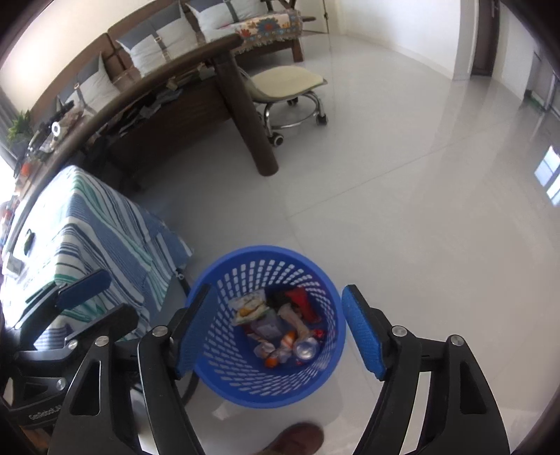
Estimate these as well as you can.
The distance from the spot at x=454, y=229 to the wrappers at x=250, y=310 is 65.1 cm.
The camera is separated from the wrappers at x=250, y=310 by 44.8 cm.
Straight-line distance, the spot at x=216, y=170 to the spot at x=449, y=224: 86.1 cm.
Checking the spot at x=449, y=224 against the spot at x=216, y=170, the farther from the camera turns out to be the spot at x=216, y=170.
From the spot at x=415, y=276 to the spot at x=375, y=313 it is 53.6 cm.
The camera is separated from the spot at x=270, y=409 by 41.4 cm.
